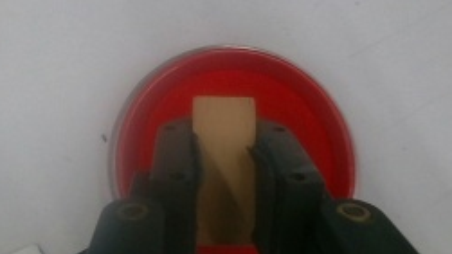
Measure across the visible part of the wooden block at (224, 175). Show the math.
Actual span ~ 3.4 cm
Endpoints: (224, 98), (224, 244)
Span in the image = 244 - 98 = 146 px
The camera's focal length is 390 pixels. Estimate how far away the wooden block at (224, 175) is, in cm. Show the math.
Depth = focal length * actual span / span in the image = 390 * 3.4 / 146 = 9.1 cm
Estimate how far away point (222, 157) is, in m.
0.091
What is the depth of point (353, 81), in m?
0.149
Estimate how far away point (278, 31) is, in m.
0.151
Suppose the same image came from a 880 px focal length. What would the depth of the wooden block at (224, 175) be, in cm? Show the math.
Depth = focal length * actual span / span in the image = 880 * 3.4 / 146 = 20.5 cm
